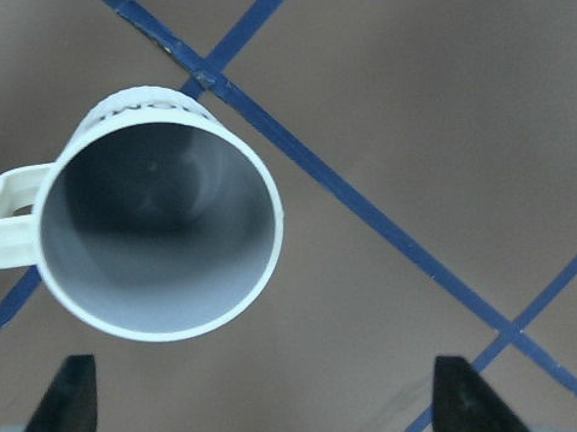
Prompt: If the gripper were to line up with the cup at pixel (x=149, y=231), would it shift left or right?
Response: It's left for the cup at pixel (x=149, y=231).

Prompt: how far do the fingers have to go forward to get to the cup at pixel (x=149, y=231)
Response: It's 123 mm.

